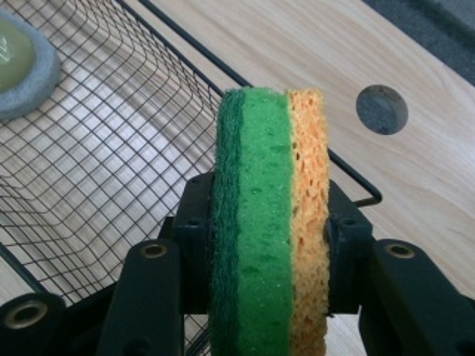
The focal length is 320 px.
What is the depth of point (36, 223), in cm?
23.9
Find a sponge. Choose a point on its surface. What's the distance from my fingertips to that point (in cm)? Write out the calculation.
Where the fingertips would meet: pixel (256, 196), depth ≈ 11.2 cm
Sponge: pixel (269, 203), depth ≈ 7.3 cm
Ahead = object depth − fingertip depth = 7.3 − 11.2 = -3.9 cm
Right of the fingertips ≈ 0.0 cm
Down from the fingertips ≈ -0.1 cm
Distance = √(ahead² + right² + down²) = √((-3.9)² + 0.0² + (-0.1)²) = 3.9 cm
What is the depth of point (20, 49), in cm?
23.5
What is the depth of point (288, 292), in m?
0.071
